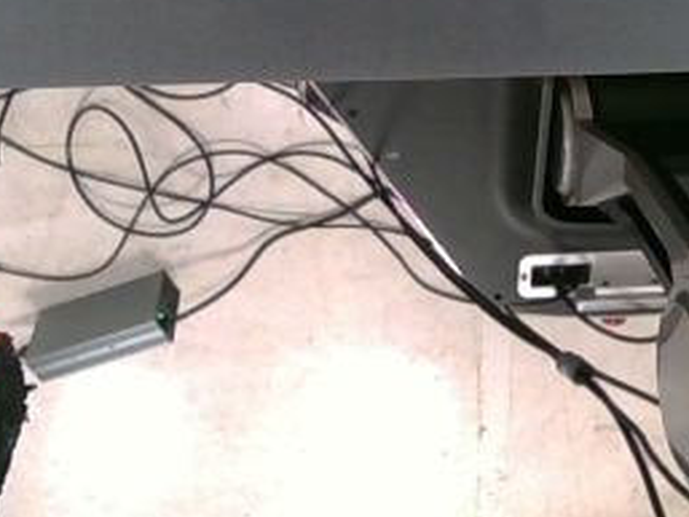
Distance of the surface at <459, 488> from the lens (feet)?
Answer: Around 5.5ft.
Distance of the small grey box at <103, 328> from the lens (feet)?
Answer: Around 4.5ft.
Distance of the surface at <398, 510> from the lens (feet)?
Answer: Around 5.6ft.
